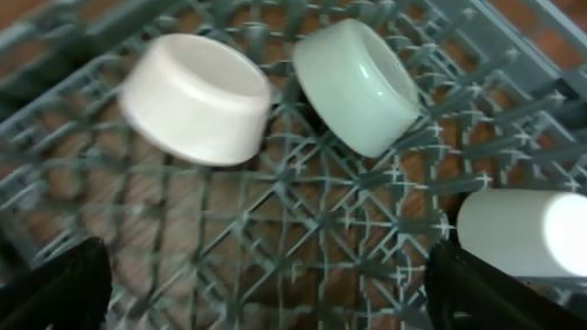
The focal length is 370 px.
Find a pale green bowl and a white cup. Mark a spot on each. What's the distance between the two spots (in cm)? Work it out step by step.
Pale green bowl: pixel (355, 86), depth ≈ 26.1 cm
White cup: pixel (540, 232), depth ≈ 25.6 cm
Gap across the image ≈ 16.3 cm
Depth gap = 26.1 − 25.6 = 0.5 cm
Distance = √(gap across the image² + depth gap²) = √(16.3² + 0.5²) = 16.3 cm
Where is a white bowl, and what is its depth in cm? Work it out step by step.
Pixel: (194, 99)
Edge pixels: (129, 74), (266, 124)
Size in pixels = √((266 − 129)² + (124 − 74)²) = 146 px
Real size ≈ 10.5 cm
Distance from the camera = focal length × real size ÷ size in pixels = 370 × 10.5 ÷ 146 = 26.6 cm
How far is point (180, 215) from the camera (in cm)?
33.8
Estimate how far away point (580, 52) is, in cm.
31.9
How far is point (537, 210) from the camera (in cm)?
26.2
